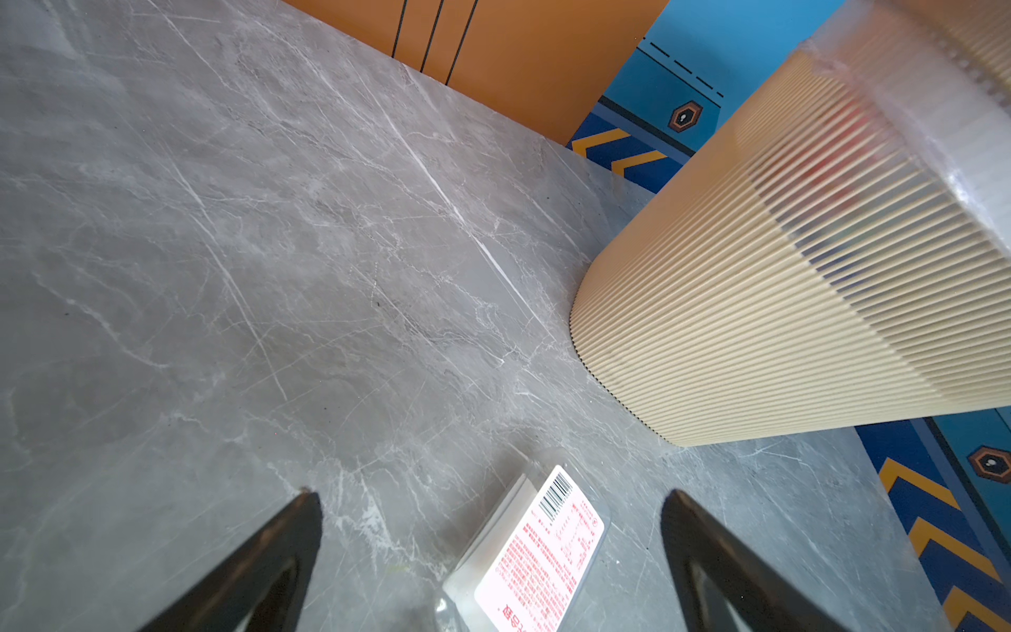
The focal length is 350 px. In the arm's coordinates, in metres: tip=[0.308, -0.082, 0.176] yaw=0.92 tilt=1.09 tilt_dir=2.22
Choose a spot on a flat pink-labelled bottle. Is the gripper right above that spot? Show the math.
Flat pink-labelled bottle: pixel (541, 552)
Going straight down, the gripper lands at: (365, 536)
Offset right in the image ≈ 0.096 m
Offset up in the image ≈ -0.009 m
Image right, in the arm's axes = (cos(yaw), sin(yaw)) = (cos(0.92), sin(0.92)) = (0.606, 0.796)
Image up, in the arm's axes = (-sin(yaw), cos(yaw)) = (-0.796, 0.606)
Move = offset right · image right + offset up · image up = 0.096 · (0.606, 0.796) + (-0.009) · (-0.796, 0.606) = (0.065, 0.071) m
New position = tip + move = (0.308, -0.082) + (0.065, 0.071) = (0.373, -0.011) m
Distance to move = √(0.065² + 0.071²) = 0.096 m
Lined up (within 0.02 m)? 0.096 ≥ 0.02, so no
